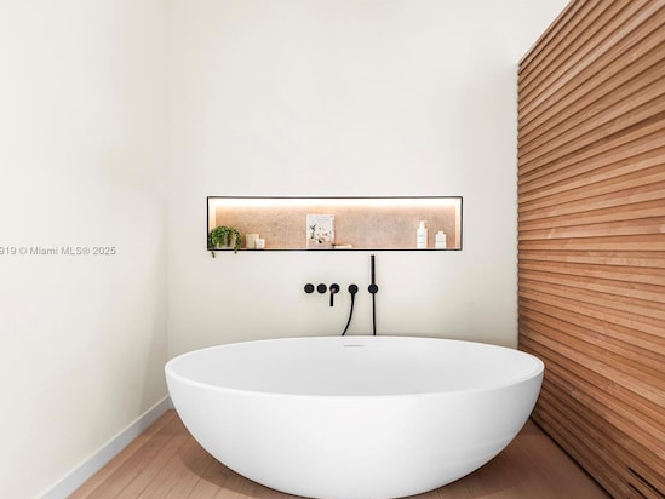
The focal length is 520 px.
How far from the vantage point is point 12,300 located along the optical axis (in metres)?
1.87

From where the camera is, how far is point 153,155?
3135 mm

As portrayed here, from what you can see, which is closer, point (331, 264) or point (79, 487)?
point (79, 487)

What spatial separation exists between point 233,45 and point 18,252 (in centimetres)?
204

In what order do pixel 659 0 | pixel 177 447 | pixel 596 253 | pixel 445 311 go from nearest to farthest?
1. pixel 659 0
2. pixel 596 253
3. pixel 177 447
4. pixel 445 311

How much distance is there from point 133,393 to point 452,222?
7.17ft

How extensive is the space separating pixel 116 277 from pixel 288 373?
3.50 ft

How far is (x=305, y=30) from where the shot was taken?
334cm

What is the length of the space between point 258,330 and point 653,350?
226cm

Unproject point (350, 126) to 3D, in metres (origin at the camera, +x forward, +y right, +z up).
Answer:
(3.33, 0.12, 0.79)

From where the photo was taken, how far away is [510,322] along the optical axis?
329 cm

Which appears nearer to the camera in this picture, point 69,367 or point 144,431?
point 69,367

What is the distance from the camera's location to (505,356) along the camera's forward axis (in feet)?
8.66

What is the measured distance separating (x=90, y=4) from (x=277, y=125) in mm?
1257

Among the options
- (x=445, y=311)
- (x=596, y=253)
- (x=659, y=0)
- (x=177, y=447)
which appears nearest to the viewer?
(x=659, y=0)

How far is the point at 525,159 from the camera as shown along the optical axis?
3.14m

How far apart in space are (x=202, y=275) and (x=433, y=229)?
1538mm

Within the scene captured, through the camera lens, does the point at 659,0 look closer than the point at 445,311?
Yes

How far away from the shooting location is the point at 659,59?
177cm

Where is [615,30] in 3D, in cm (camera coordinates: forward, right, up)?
(206, 114, 88)

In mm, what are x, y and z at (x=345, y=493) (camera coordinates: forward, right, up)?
(1989, 52, -939)

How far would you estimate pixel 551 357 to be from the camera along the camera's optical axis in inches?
107

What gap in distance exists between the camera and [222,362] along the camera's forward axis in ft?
9.08
